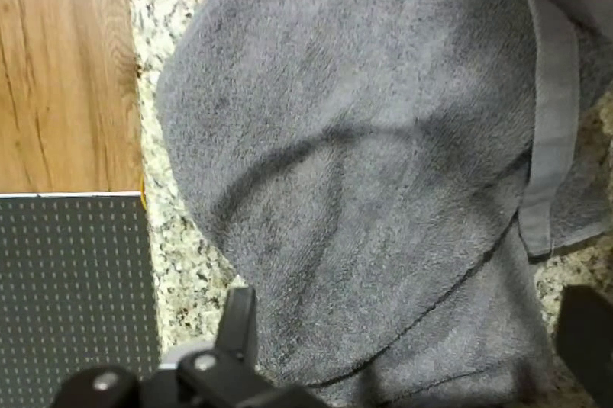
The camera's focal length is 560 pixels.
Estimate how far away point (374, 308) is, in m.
0.349
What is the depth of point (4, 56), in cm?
118.6
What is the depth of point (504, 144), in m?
0.304
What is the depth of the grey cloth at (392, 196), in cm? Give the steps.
Physical size ≈ 27.8 cm
Endpoints: (183, 196), (604, 196)
Size in pixels = 604 - 183 = 421 px
Distance = focal length * physical size / size in pixels = 560 * 27.8 / 421 = 37.0 cm
